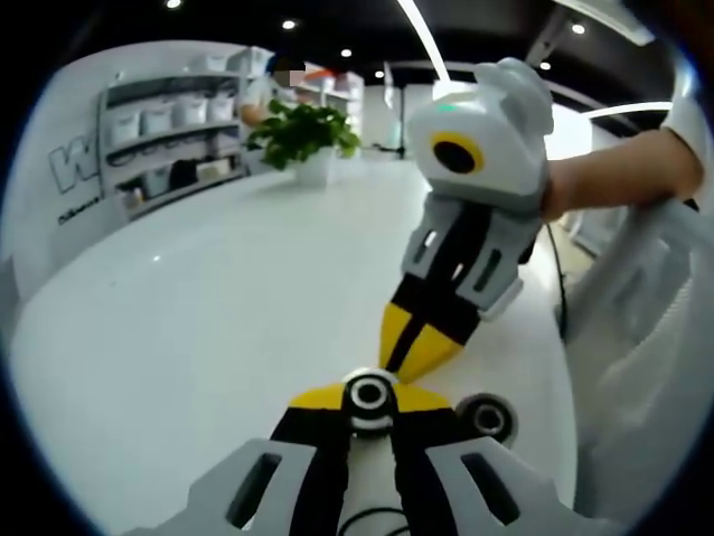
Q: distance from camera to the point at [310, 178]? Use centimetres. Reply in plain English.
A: The camera is 72.4cm from the point at [310, 178].
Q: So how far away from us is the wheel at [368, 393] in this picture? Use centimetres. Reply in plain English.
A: Its depth is about 11.8cm.
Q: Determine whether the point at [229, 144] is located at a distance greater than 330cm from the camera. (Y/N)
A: N.
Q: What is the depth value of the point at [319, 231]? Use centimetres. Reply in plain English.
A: It's 37.9cm away.
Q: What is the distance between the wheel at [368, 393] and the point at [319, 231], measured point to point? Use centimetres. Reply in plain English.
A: roughly 29.9cm
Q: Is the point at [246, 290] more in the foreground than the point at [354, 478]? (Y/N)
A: N.
